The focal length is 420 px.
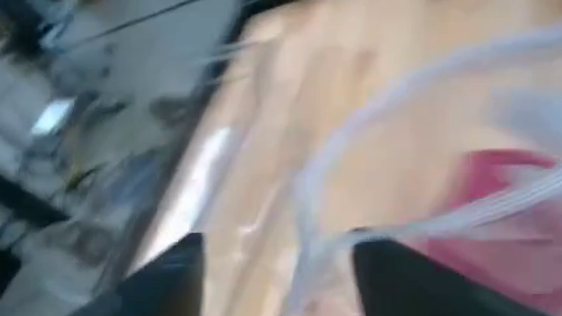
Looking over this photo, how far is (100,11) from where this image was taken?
411.5 centimetres

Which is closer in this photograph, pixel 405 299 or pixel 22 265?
pixel 405 299

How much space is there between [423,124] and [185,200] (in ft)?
0.852

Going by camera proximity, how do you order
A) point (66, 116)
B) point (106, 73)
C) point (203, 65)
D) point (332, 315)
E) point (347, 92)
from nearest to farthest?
point (332, 315) → point (347, 92) → point (203, 65) → point (66, 116) → point (106, 73)

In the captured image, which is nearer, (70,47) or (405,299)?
(405,299)

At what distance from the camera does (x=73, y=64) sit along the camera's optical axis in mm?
3413

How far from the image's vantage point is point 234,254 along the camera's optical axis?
0.388m

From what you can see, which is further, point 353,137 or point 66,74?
point 66,74

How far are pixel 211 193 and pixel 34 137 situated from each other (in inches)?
111.51

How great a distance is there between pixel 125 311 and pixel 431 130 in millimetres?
349

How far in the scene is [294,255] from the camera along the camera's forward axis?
1.169 feet

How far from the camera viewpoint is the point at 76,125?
2.771m

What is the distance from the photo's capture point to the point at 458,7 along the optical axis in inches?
17.93

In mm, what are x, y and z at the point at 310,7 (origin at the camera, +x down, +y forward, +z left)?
(-209, 600, -39)

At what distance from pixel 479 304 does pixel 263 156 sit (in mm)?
389

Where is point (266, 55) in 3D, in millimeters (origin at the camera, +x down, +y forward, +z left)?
(-138, 578, 22)

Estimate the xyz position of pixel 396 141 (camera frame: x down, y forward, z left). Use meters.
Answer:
(-0.014, 0.383, -0.101)

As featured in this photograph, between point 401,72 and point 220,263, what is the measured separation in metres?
0.258

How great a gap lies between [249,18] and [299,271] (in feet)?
1.469

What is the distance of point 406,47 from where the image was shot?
17.93 inches

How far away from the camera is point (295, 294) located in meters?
0.332

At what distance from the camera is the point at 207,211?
441 mm

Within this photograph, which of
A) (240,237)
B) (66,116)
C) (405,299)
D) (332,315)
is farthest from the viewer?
(66,116)
